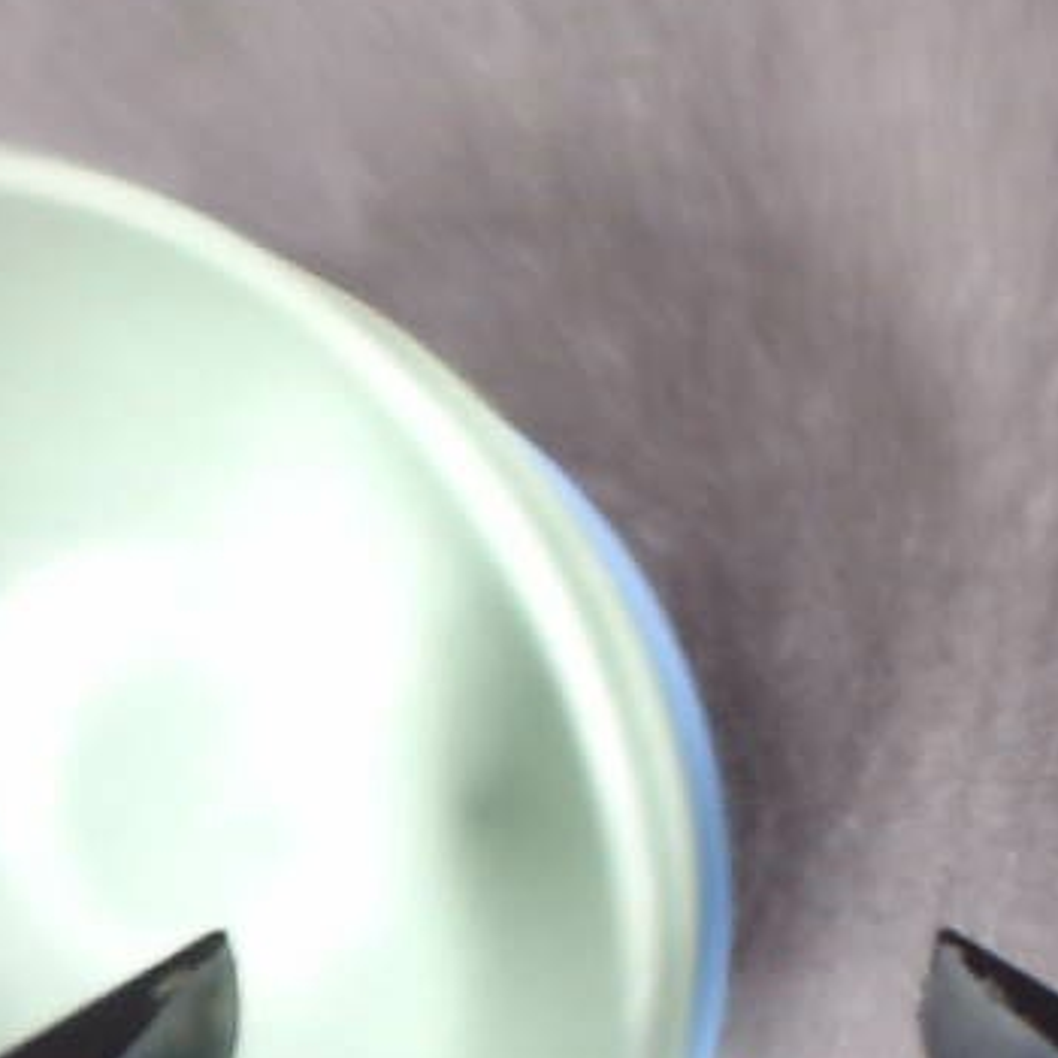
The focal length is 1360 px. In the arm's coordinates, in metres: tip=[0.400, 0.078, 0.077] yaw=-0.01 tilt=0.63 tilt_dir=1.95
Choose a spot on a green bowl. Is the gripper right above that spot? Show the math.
Green bowl: pixel (83, 603)
Where the gripper would land: (602, 967)
Error right in the image ≈ -0.086 m
Error up in the image ≈ 0.052 m
Image right, in the arm's axes = (cos(yaw), sin(yaw)) = (cos(-0.01), sin(-0.01)) = (1.000, -0.010)
Image up, in the arm's axes = (-sin(yaw), cos(yaw)) = (0.010, 1.000)
Move = error right × image right + error up × image up = -0.086 × (1.000, -0.010) + 0.052 × (0.010, 1.000) = (-0.085, 0.053) m
New position = tip + move = (0.400, 0.078) + (-0.085, 0.053) = (0.315, 0.131) m
Length of the move = √((-0.085)² + 0.053²) = 0.100 m
Lined up (within 0.02 m)? 0.100 ≥ 0.02, so no
